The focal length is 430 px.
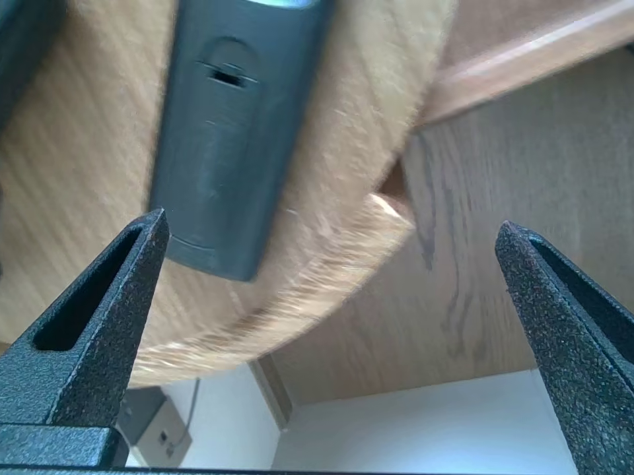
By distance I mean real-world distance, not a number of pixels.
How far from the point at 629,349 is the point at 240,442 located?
0.707 metres

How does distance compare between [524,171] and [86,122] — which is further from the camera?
[524,171]

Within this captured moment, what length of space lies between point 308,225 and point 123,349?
9.5 cm

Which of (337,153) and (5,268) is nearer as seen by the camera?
(337,153)

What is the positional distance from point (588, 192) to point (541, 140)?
0.116 metres

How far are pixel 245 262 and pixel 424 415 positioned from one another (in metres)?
0.829

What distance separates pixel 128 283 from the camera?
0.097 meters

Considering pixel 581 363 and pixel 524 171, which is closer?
pixel 581 363

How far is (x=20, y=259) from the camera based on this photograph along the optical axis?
8.08 inches

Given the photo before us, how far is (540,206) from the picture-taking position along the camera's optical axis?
72.5 cm

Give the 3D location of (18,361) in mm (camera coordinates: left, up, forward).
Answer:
(53, -22, 73)

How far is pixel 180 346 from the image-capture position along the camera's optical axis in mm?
215

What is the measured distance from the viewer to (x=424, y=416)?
2.875 feet

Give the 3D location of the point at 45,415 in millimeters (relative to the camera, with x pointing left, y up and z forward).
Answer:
(42, -28, 64)

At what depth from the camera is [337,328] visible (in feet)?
2.832

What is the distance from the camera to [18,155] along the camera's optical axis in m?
0.182

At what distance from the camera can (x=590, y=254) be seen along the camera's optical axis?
73.7 cm

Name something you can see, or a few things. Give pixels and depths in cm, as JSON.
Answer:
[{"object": "remote control", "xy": [226, 131], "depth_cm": 14.4}]
